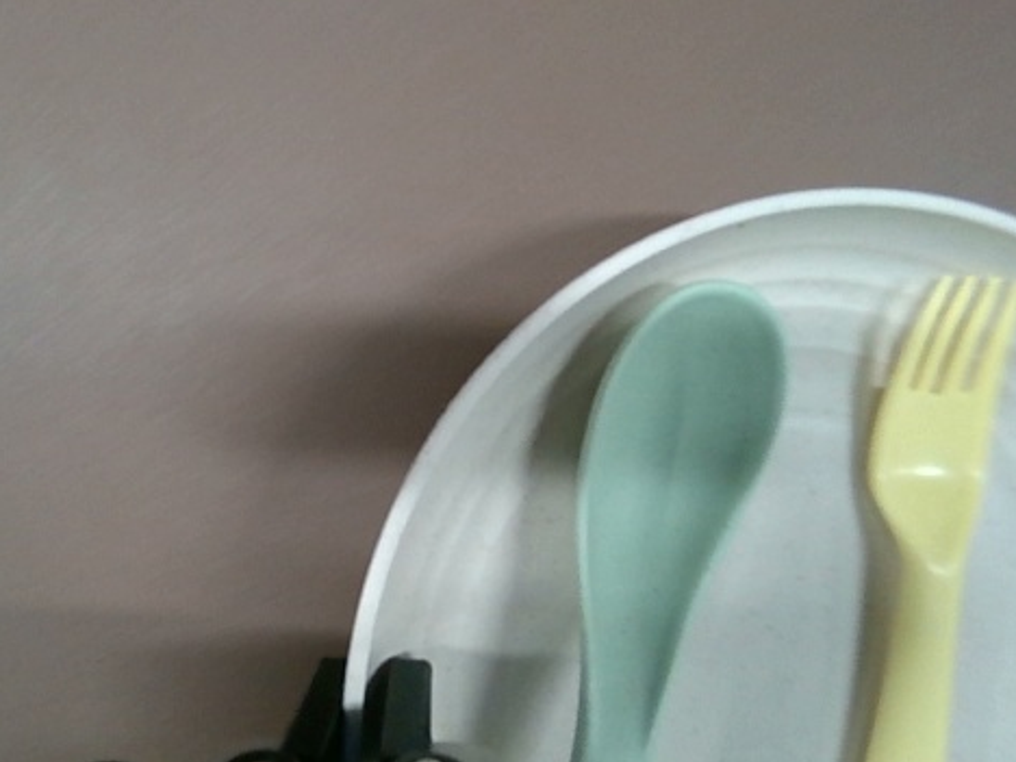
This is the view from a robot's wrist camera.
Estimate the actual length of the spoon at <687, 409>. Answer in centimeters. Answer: 8.5
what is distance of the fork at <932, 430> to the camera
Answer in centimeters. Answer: 16.4
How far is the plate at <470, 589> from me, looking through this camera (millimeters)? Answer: 157
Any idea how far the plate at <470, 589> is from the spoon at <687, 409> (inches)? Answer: 2.1
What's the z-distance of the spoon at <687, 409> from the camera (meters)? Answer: 0.160
